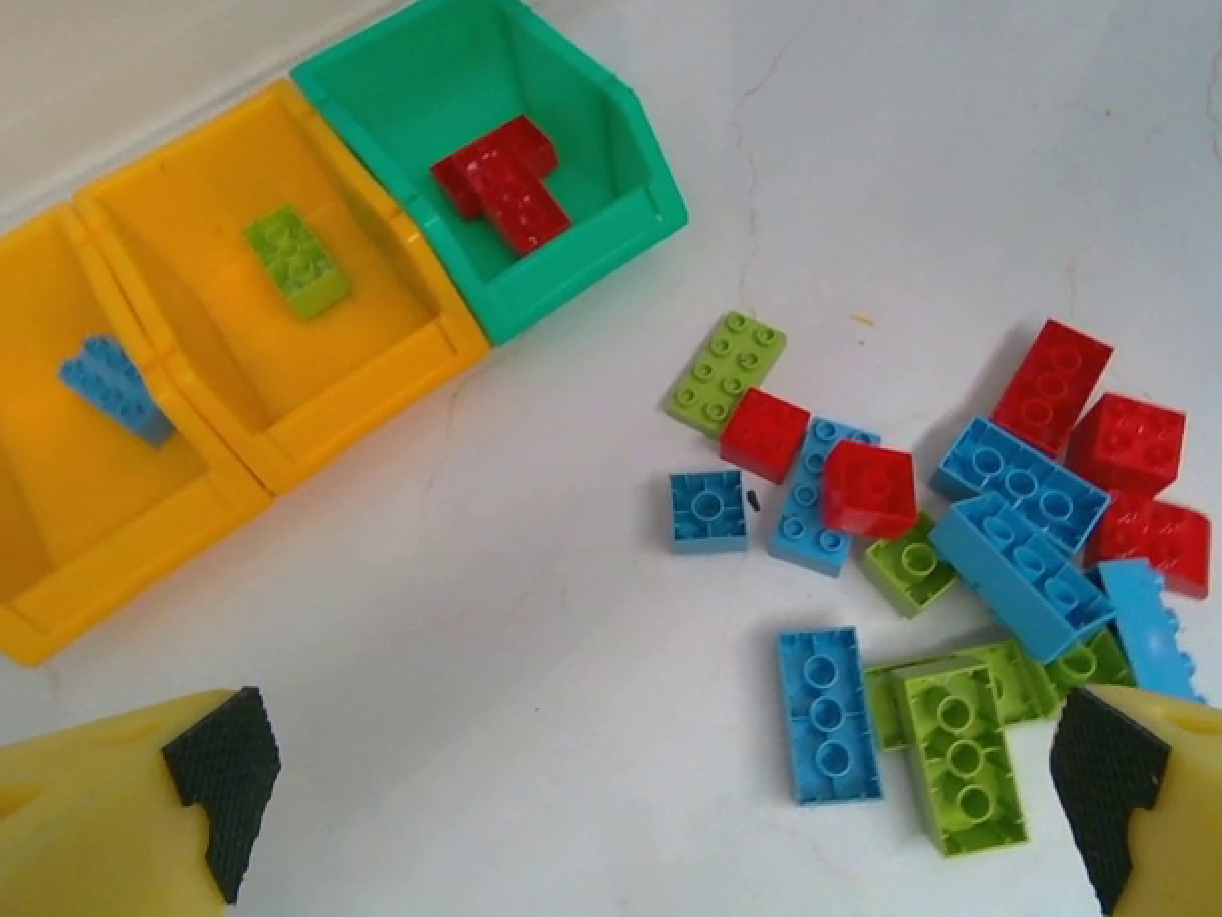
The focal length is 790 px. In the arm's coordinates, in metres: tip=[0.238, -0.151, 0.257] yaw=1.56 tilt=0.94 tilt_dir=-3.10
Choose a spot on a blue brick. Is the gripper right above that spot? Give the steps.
Blue brick: pixel (113, 389)
Where the gripper would land: (708, 814)
Offset right in the picture ≈ -0.285 m
Offset up in the picture ≈ 0.193 m
Picture right, in the arm's axes = (cos(yaw), sin(yaw)) = (cos(1.56), sin(1.56)) = (0.011, 1.000)
Picture up, in the arm's axes = (-sin(yaw), cos(yaw)) = (-1.000, 0.011)
Move = offset right × picture right + offset up × picture up = -0.285 × (0.011, 1.000) + 0.193 × (-1.000, 0.011) = (-0.196, -0.283) m
New position = tip + move = (0.238, -0.151) + (-0.196, -0.283) = (0.042, -0.434) m
Distance to move = √((-0.196)² + (-0.283)²) = 0.344 m
Lined up (within 0.02 m)? 0.344 ≥ 0.02, so no
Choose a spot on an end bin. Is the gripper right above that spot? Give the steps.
End bin: pixel (61, 515)
Where the gripper would land: (708, 814)
Offset right in the picture ≈ -0.315 m
Offset up in the picture ≈ 0.138 m
Picture right, in the arm's axes = (cos(yaw), sin(yaw)) = (cos(1.56), sin(1.56)) = (0.011, 1.000)
Picture up, in the arm's axes = (-sin(yaw), cos(yaw)) = (-1.000, 0.011)
Move = offset right × picture right + offset up × picture up = -0.315 × (0.011, 1.000) + 0.138 × (-1.000, 0.011) = (-0.141, -0.313) m
New position = tip + move = (0.238, -0.151) + (-0.141, -0.313) = (0.097, -0.464) m
Distance to move = √((-0.141)² + (-0.313)²) = 0.343 m
Lined up (within 0.02 m)? 0.343 ≥ 0.02, so no
